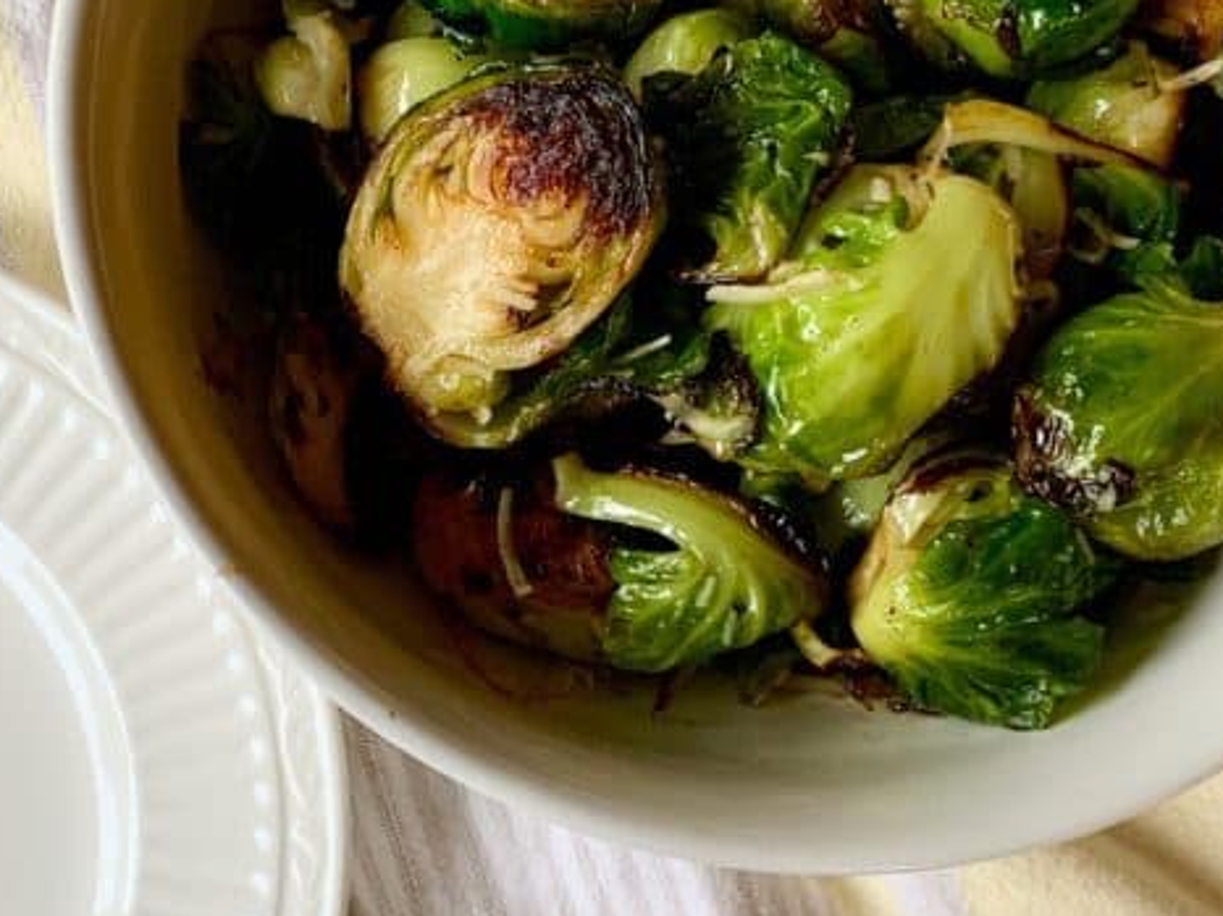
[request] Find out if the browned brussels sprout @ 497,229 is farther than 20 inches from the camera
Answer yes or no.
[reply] no
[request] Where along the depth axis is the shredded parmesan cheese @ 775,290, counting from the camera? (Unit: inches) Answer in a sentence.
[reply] The distance from the camera to the shredded parmesan cheese @ 775,290 comes out to 14 inches.
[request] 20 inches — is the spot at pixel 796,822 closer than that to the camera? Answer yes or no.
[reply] yes
